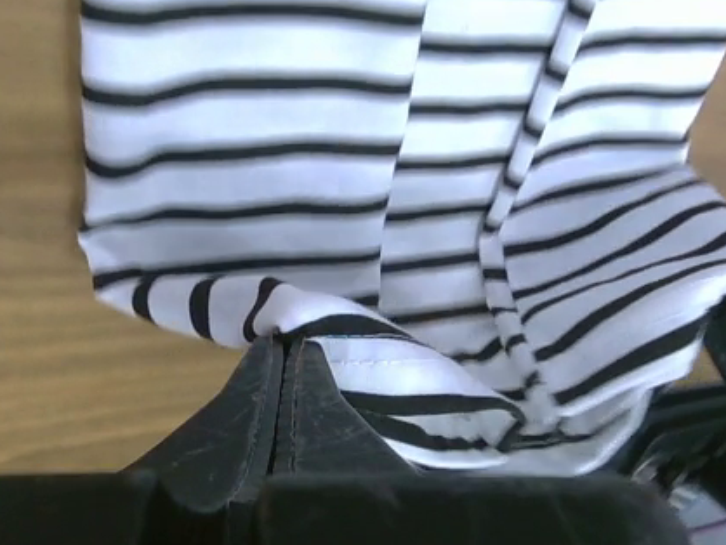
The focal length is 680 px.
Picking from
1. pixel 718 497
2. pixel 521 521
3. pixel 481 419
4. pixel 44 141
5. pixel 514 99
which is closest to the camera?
pixel 521 521

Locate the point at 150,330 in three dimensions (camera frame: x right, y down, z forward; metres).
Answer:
(-0.066, 0.018, 0.206)

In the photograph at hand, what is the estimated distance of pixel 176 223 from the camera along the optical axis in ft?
0.606

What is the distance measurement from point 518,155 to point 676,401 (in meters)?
0.275

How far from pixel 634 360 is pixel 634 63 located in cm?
9.8

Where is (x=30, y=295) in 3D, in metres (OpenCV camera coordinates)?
(-0.091, 0.006, 0.180)

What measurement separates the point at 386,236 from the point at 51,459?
133 millimetres

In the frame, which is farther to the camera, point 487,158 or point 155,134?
point 487,158

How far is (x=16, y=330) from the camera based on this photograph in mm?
184

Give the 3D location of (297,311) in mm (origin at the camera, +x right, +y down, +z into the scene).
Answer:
(-15, 9, 150)

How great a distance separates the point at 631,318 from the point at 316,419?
0.138 meters

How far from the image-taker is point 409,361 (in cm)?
16.6

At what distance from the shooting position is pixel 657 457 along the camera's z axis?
1.467 ft

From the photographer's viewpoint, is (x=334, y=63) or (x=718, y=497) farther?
(x=718, y=497)

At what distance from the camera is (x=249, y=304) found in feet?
0.543

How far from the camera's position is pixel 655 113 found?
0.804 ft

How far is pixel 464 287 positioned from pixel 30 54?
5.94 inches

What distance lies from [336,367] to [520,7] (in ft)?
0.380

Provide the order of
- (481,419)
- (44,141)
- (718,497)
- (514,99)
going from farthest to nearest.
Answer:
(718,497)
(514,99)
(481,419)
(44,141)

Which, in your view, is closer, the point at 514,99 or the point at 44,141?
the point at 44,141

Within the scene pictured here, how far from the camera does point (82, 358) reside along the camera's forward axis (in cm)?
20.0

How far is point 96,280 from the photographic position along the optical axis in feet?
0.599

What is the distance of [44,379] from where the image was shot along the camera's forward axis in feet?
0.649
